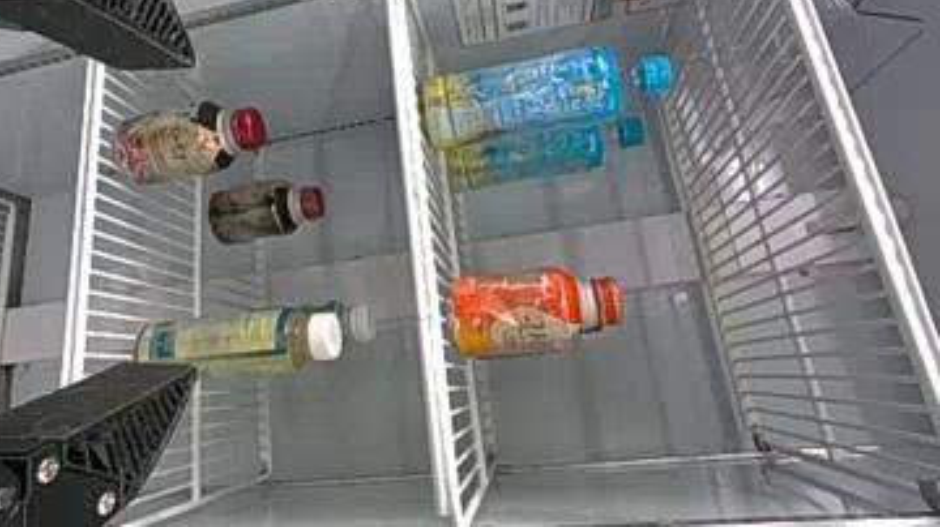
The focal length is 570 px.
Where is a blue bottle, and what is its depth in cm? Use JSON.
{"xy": [518, 155], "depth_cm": 57.8}
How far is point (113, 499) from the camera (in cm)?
13.0
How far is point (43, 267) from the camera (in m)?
0.893
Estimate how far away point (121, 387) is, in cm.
14.8
